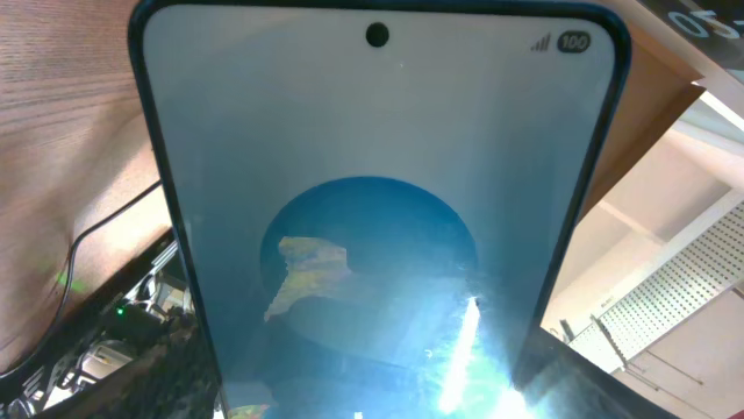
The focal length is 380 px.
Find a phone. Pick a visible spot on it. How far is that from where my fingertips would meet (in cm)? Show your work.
Where the fingertips would meet: pixel (368, 343), depth ≈ 9.5 cm
Phone: pixel (378, 129), depth ≈ 6.5 cm
Forward = object depth - fingertip depth = 6.5 - 9.5 = -3.0 cm
Right of the fingertips ≈ 0.2 cm
Down from the fingertips ≈ -4.7 cm
Total distance = √(forward² + right² + down²) = √((-3.0)² + 0.2² + (-4.7)²) = 5.6 cm
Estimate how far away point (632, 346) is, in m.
2.599
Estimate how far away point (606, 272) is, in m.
2.723
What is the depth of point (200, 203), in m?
0.072
